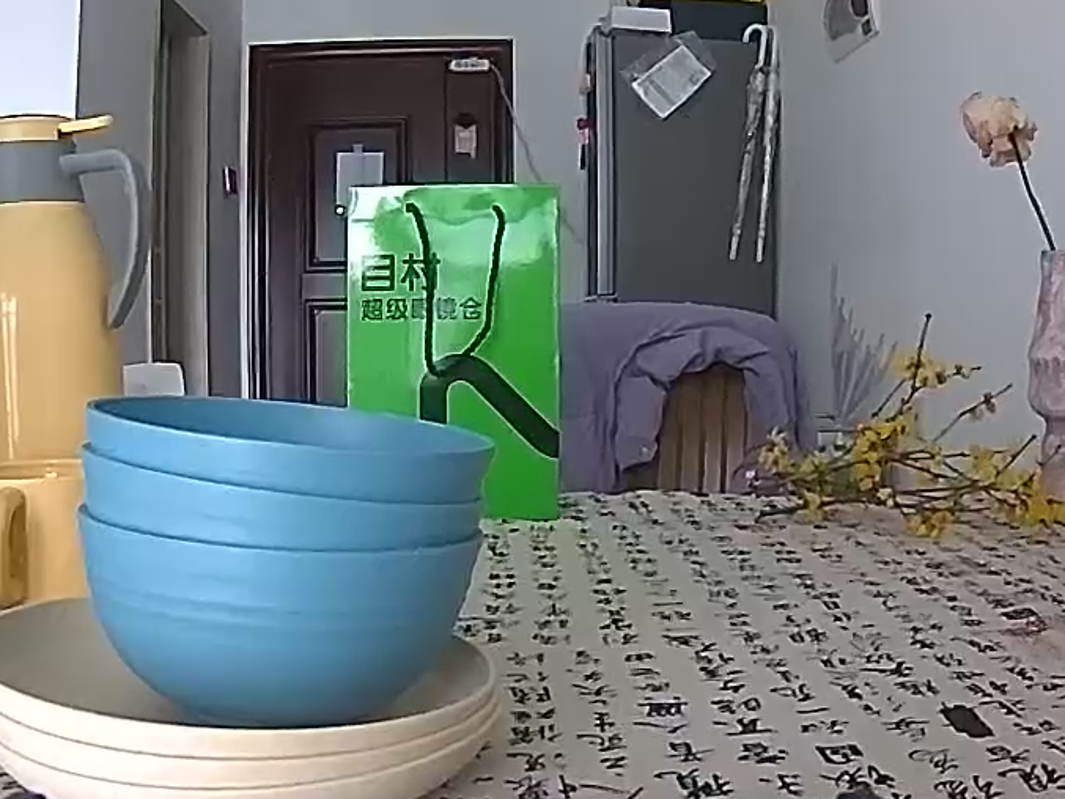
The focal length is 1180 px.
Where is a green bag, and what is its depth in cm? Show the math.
Location: (445, 265)
Edges: (348, 351), (557, 351)
Apparent span = 557 - 348 = 209 px
Actual span ≈ 16.8 cm
Distance from the camera = focal length × actual span / apparent span = 1180 × 16.8 / 209 = 94.9 cm
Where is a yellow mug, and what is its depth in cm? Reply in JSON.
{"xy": [18, 507], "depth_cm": 63.8}
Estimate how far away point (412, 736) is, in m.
0.36
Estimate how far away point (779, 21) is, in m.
3.22
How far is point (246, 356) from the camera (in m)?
5.22
